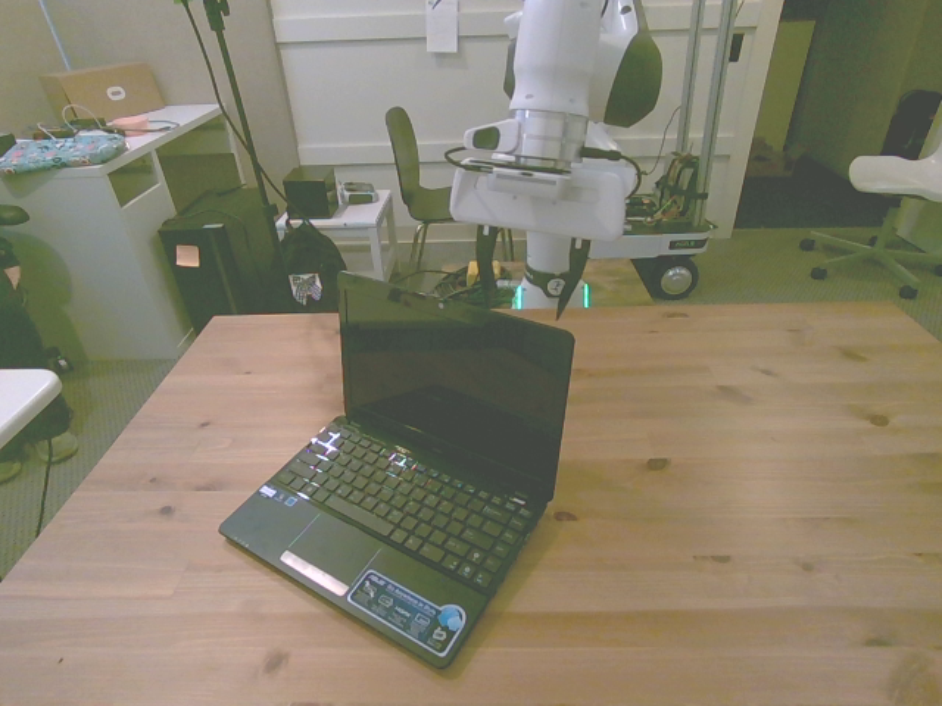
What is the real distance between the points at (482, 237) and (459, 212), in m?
0.04
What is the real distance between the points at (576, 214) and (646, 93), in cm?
16.6
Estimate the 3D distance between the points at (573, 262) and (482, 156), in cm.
15.3
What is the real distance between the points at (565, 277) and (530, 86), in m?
0.20
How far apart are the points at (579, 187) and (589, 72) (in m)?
0.11
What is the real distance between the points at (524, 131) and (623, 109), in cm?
14.5
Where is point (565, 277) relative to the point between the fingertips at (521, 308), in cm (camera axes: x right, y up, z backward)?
4.6, 3.2, 3.9
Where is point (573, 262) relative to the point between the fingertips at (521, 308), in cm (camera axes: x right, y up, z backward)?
5.3, 4.7, 4.6
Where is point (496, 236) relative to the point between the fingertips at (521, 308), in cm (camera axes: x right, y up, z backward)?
-3.1, 8.2, 2.2
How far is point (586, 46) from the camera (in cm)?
56.4
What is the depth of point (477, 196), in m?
0.65
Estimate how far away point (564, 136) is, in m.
0.59
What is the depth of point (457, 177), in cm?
64.8
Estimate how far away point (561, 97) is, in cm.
57.6
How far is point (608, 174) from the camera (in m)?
0.60
